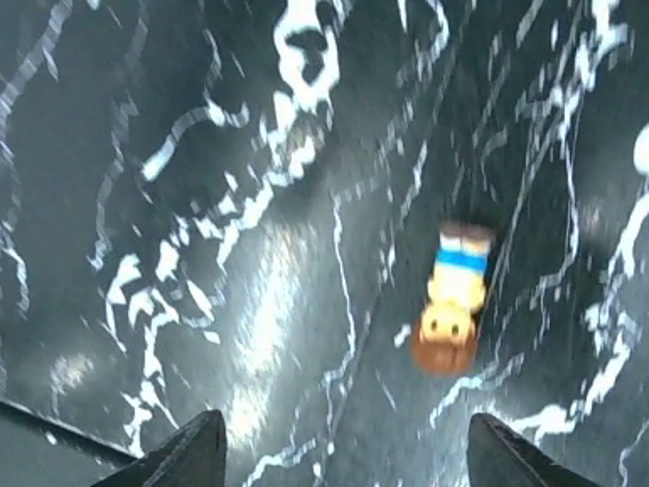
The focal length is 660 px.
Q1. I'm curious how wide the little orange figurine at (x=442, y=336) is. (Unit: centimetres) Just the number.
A1. 1.9

Q2. What length does the little orange figurine at (x=442, y=336) have (centimetres)? Just the number.
A2. 5.2

